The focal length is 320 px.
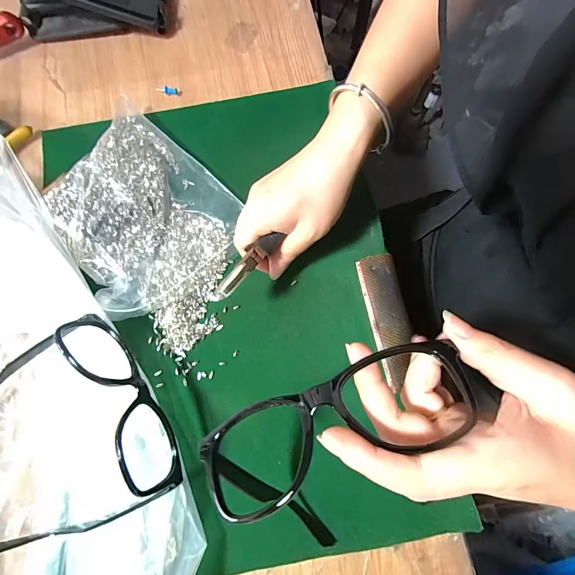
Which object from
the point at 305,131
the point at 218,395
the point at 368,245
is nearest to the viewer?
the point at 218,395

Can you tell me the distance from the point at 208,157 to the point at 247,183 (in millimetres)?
49

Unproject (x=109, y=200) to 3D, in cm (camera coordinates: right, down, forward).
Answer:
(-15.9, -7.7, 28.8)

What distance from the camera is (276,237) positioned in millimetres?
247

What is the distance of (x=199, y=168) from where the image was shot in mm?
313

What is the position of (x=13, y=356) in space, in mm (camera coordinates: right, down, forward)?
(-228, 57, 268)

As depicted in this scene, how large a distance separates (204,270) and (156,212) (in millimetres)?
70

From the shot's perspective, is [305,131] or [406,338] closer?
[406,338]

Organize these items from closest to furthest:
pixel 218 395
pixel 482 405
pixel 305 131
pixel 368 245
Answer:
pixel 482 405 < pixel 218 395 < pixel 368 245 < pixel 305 131

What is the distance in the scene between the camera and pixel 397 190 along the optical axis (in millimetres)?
505

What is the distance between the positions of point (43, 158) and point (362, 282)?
35.0 cm

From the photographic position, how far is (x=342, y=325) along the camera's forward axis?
0.944ft

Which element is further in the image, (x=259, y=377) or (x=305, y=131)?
(x=305, y=131)

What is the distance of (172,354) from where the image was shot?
0.28 meters

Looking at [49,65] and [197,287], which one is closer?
[197,287]

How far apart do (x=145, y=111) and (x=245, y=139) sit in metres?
0.11

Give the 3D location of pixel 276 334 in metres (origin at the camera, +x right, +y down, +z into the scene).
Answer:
(-0.009, 0.041, 0.286)

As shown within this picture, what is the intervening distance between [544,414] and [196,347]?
238 millimetres

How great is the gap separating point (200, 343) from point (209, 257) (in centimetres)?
7.8

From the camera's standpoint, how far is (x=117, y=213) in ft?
0.94

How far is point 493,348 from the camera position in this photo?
0.15m

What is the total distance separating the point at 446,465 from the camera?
0.13 m

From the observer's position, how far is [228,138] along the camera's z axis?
333mm
